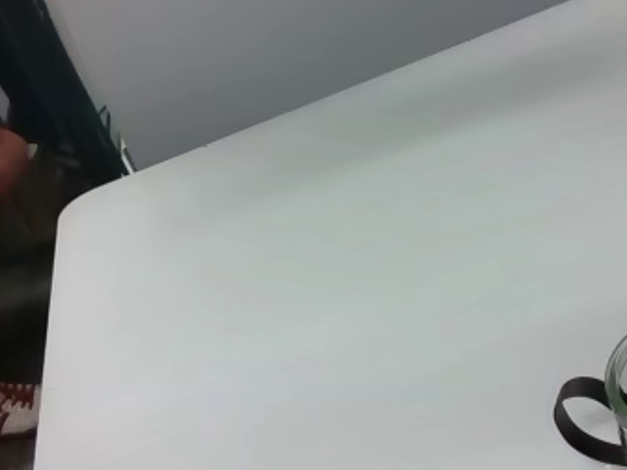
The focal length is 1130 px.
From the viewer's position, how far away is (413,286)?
56.1 centimetres

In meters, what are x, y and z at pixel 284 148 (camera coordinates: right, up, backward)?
(-0.019, 0.058, -0.751)

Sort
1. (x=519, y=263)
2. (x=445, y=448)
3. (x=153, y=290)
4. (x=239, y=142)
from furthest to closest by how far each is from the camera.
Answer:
1. (x=239, y=142)
2. (x=153, y=290)
3. (x=519, y=263)
4. (x=445, y=448)

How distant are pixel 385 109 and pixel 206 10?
195mm

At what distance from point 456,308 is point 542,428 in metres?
0.099

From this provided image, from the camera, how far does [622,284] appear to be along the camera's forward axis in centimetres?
50.2

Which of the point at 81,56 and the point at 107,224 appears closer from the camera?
the point at 107,224

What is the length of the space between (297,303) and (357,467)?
13.9 cm

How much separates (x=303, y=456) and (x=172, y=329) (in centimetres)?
15.2

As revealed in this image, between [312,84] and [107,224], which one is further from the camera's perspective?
[312,84]

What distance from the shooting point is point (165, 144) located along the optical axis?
2.995ft

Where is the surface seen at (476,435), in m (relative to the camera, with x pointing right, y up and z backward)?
(0.066, -0.081, -0.454)

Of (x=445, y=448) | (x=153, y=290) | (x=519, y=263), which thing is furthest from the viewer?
(x=153, y=290)

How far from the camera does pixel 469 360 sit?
0.496m

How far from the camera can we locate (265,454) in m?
0.494

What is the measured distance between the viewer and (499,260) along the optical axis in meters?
0.553

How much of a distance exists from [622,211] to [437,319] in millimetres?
107

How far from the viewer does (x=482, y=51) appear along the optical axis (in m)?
0.770

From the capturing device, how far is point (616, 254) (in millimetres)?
522

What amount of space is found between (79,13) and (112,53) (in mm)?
38

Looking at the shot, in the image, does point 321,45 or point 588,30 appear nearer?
point 588,30

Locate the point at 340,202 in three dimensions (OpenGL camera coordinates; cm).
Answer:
(1.6, 1.9, -66.2)

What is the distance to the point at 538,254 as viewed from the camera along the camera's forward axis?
0.544 metres
